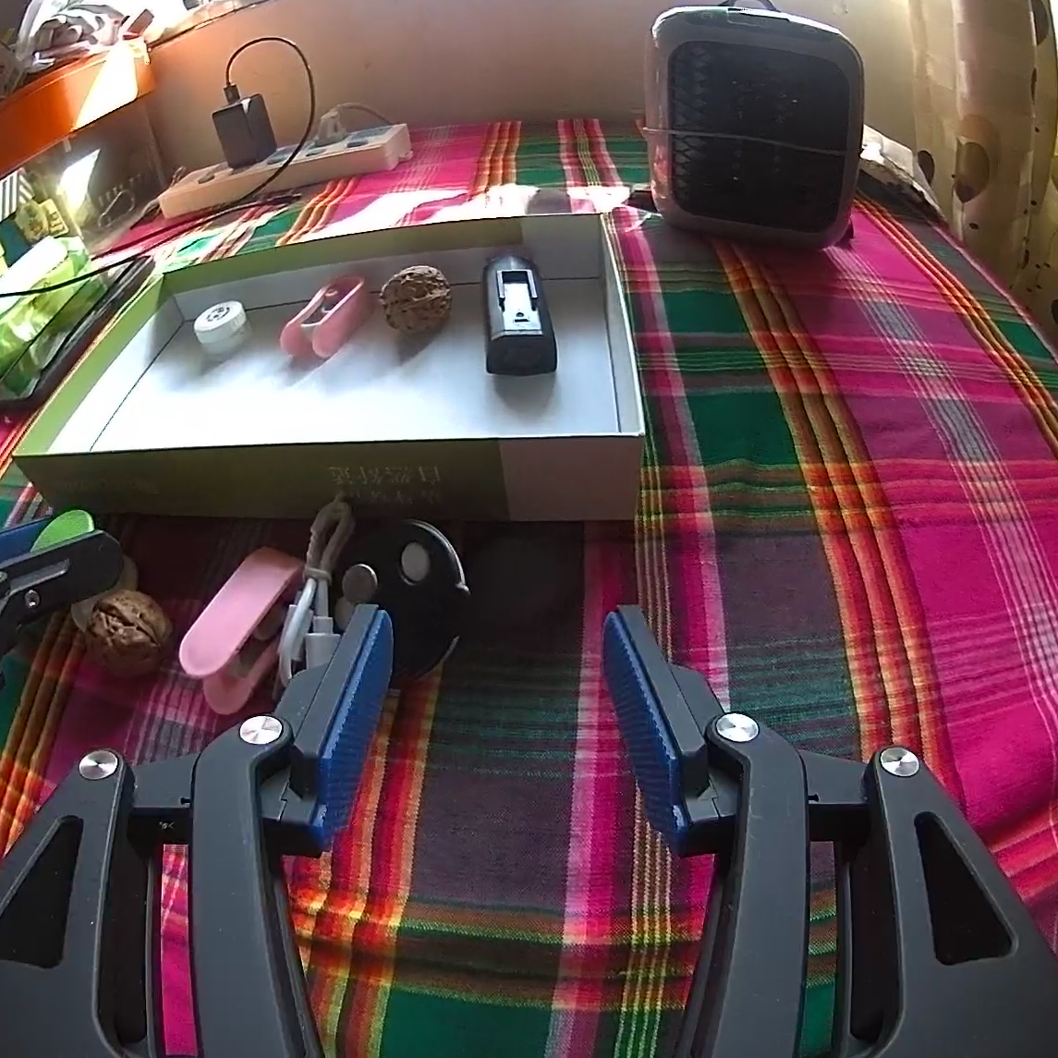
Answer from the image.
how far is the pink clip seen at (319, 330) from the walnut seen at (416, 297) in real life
1.8 in
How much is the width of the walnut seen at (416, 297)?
Maybe 1.2 in.
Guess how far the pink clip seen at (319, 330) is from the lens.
The depth is 9.1 in.
